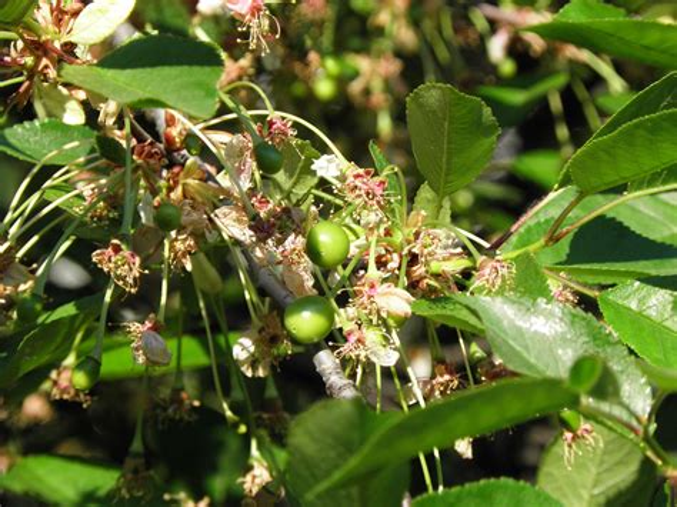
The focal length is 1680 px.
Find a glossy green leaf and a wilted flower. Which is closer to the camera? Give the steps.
Glossy green leaf: at (452, 424), depth: about 27.3 cm
Wilted flower: at (262, 347), depth: about 39.9 cm
Compare the depths: 27.3 < 39.9
Closer: glossy green leaf
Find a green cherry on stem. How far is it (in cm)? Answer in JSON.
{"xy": [309, 319], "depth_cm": 35.4}
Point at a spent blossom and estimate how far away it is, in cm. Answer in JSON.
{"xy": [120, 264], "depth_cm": 37.4}
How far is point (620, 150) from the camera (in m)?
0.36
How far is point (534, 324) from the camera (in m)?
0.31
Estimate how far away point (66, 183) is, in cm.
42.3
